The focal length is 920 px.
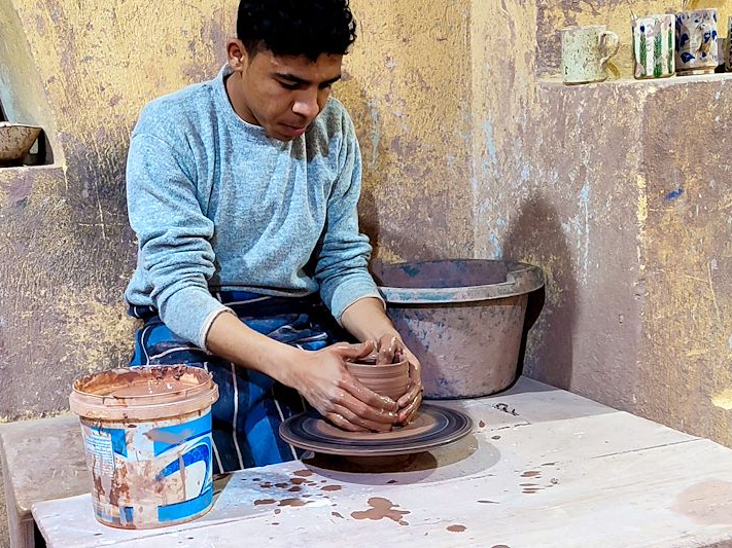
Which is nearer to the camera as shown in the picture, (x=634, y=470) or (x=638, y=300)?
(x=634, y=470)

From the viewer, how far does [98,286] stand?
2.57m

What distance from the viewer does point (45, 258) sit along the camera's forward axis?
2501 millimetres

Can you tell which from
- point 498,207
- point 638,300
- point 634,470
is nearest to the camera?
point 634,470

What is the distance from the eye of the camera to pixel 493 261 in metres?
2.78

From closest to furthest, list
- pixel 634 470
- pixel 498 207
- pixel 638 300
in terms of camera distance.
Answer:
1. pixel 634 470
2. pixel 638 300
3. pixel 498 207

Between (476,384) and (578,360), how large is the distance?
299mm

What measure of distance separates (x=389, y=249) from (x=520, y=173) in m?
0.48

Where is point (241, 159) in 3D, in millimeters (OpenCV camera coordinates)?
(-307, -282, 2269)

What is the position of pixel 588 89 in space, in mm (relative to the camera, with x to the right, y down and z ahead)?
(594, -493, 2448)

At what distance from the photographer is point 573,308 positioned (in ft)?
8.47

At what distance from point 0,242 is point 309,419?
1.01m

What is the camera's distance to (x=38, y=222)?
8.14ft

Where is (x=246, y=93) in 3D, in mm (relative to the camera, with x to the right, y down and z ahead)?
(-283, -430, 2179)

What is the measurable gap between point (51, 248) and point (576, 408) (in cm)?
148

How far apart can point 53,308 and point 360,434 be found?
107 centimetres

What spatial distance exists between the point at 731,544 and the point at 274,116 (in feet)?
4.35

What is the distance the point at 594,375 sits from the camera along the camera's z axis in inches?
99.6

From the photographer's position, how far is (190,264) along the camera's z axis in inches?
83.9

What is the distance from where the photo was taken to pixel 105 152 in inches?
100

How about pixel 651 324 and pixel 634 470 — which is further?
pixel 651 324

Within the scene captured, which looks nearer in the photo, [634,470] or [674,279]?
[634,470]

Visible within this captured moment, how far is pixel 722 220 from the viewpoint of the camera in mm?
2409
